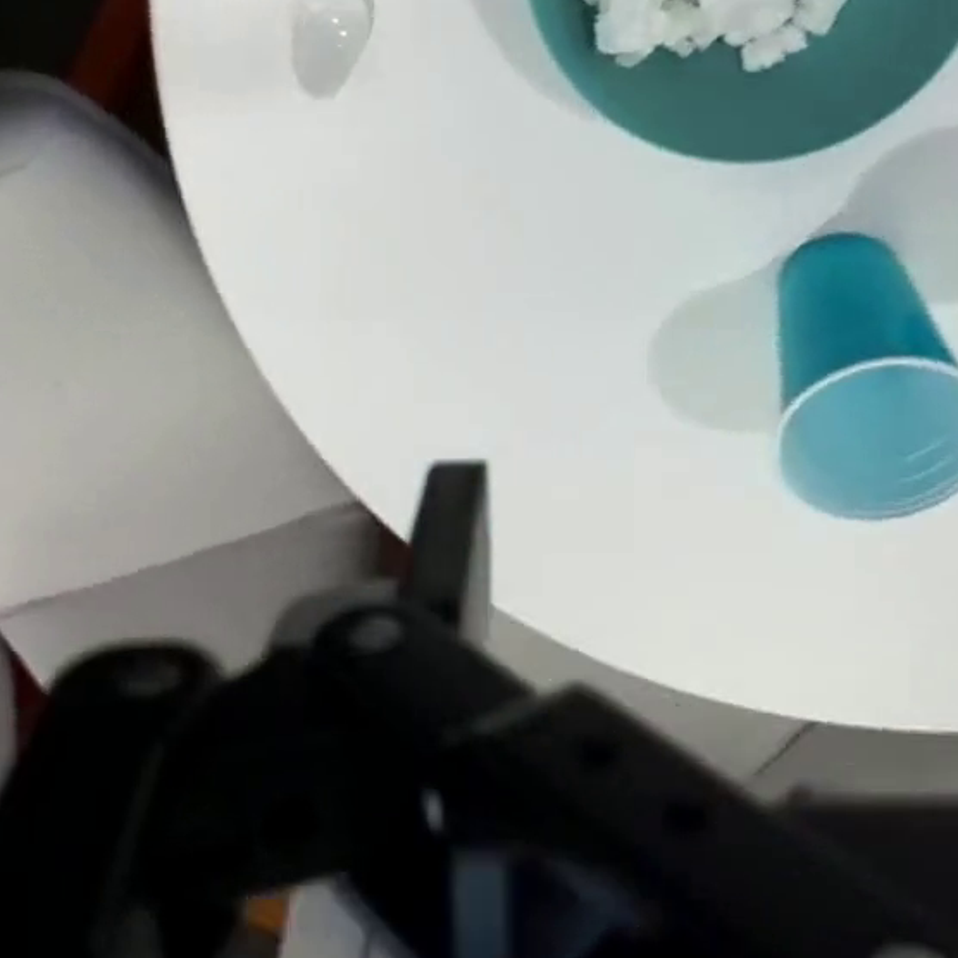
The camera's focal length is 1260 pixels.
The physical width of the cup comes out to eight centimetres.
The bowl lies at roughly fifty-two centimetres from the camera.
The longest side of the cup is approximately thirteen centimetres.
